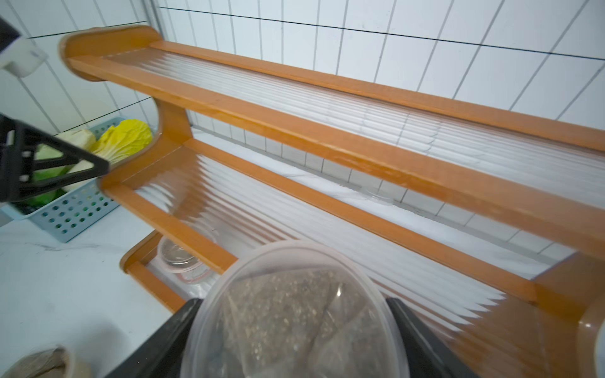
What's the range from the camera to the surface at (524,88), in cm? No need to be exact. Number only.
31
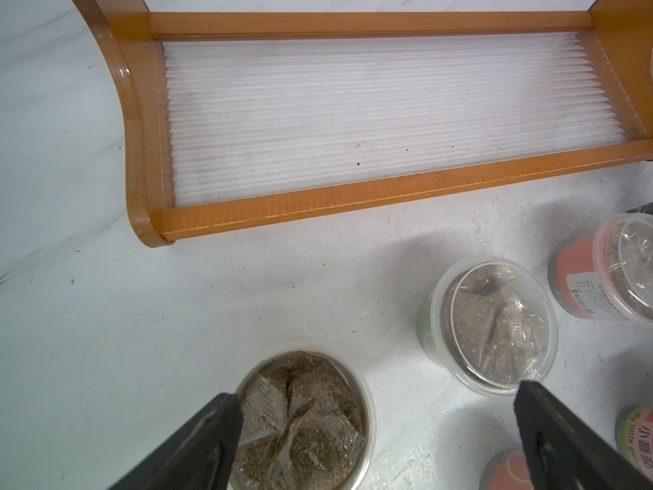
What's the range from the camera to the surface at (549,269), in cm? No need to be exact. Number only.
22
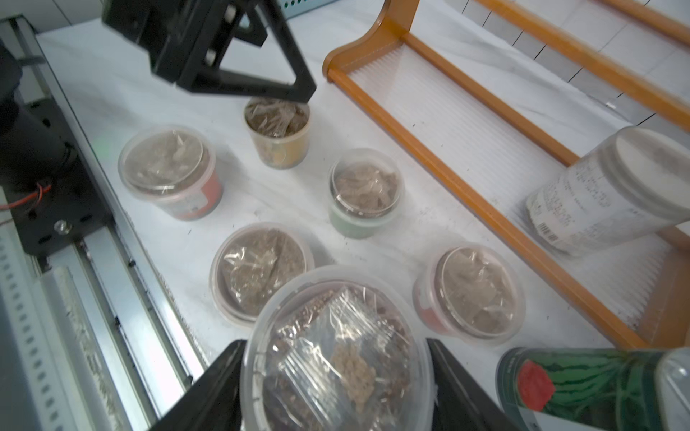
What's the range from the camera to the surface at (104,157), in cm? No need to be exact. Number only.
29
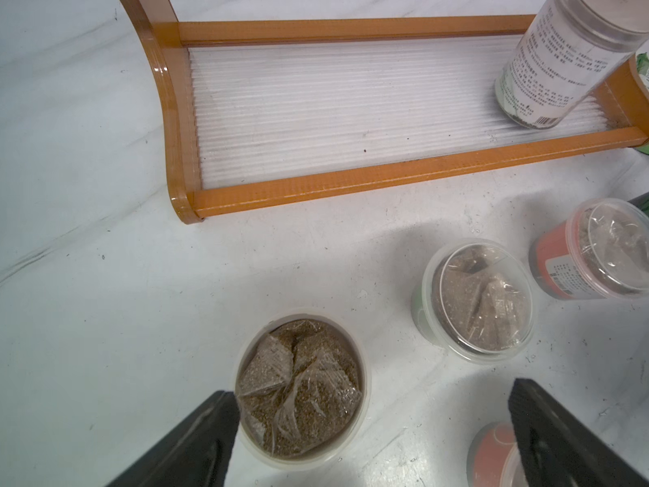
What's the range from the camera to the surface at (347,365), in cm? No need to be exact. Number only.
16
